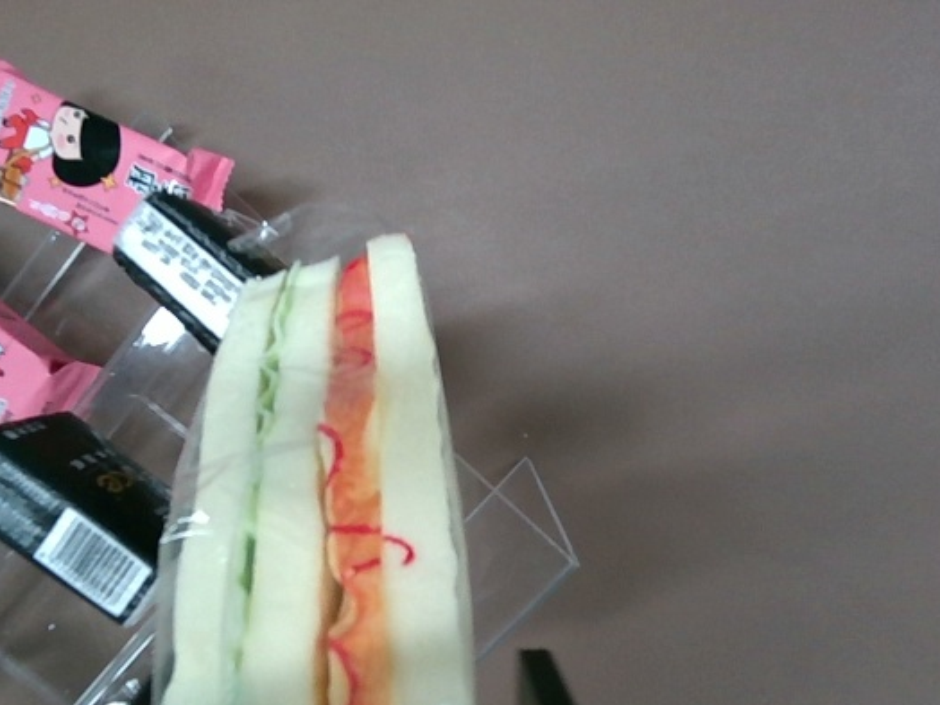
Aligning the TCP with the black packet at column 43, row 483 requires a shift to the left.
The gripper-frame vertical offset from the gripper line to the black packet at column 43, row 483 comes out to 1.2 inches up.
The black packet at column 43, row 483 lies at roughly 8.2 inches from the camera.
